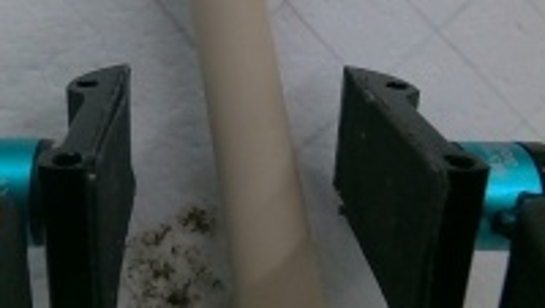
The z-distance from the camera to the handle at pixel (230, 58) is 11.3 cm.
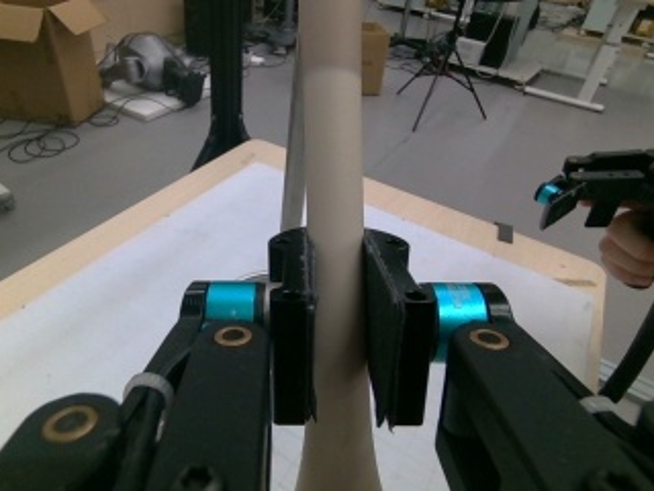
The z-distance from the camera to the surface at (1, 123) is 197.9 cm.
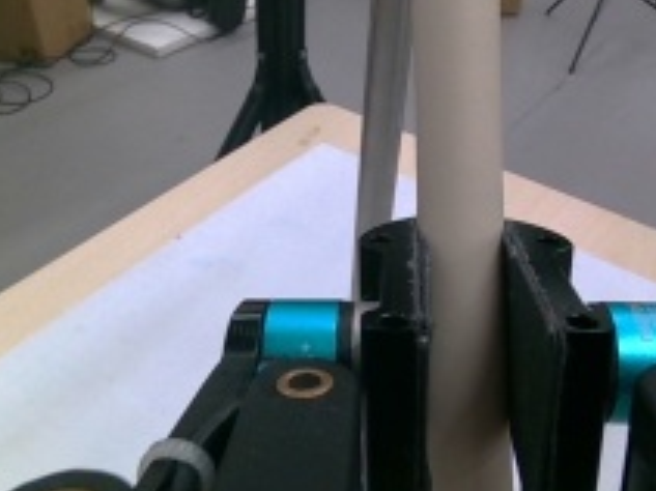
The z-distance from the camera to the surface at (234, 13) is 238.7 cm.
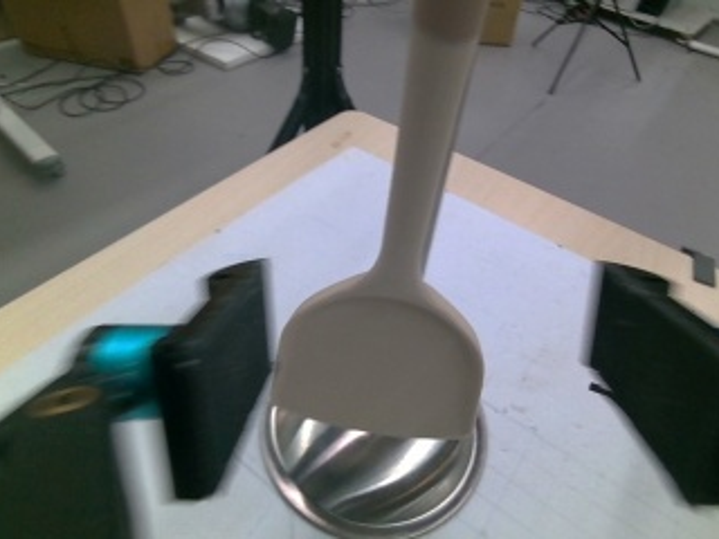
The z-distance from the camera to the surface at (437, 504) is 28.7 cm.
